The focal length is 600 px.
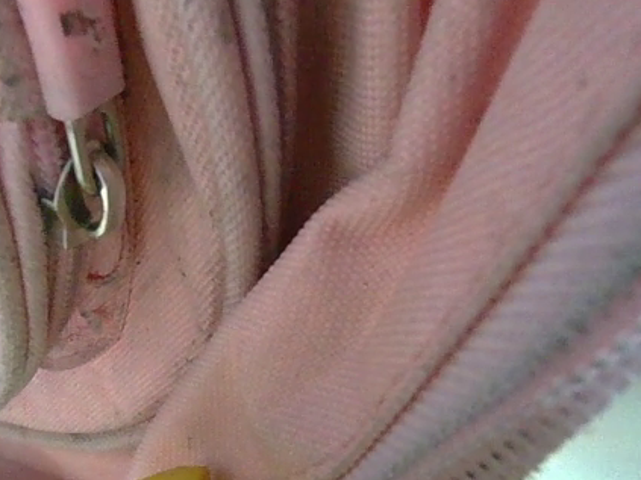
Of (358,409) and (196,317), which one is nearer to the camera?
(358,409)

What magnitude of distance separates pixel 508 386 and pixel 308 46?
0.140ft

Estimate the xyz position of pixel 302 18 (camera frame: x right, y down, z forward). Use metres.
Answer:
(-0.002, -0.024, 0.067)

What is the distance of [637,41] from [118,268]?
0.223 ft

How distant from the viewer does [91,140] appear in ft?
0.22

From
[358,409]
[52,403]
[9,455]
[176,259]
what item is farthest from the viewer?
[9,455]

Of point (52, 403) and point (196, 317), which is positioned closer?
point (196, 317)

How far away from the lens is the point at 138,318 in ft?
0.30

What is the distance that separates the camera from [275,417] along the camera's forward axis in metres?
0.07

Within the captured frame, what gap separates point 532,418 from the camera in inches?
1.84

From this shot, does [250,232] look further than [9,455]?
No

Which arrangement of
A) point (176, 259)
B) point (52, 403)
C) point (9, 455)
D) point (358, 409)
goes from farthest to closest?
point (9, 455) → point (52, 403) → point (176, 259) → point (358, 409)

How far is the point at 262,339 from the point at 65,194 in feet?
0.09

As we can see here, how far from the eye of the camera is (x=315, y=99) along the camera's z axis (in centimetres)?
7.0

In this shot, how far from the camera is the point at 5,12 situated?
53 millimetres

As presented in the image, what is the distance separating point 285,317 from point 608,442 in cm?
6.4

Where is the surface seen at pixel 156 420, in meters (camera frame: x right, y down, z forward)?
(-0.026, 0.029, 0.092)

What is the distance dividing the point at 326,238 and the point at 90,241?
3.4cm

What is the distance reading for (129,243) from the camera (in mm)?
83

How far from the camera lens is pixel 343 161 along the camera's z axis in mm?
68

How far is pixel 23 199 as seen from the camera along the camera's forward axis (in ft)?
0.21

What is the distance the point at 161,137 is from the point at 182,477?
47 millimetres

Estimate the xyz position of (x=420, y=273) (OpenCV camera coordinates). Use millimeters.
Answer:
(9, 3, 55)
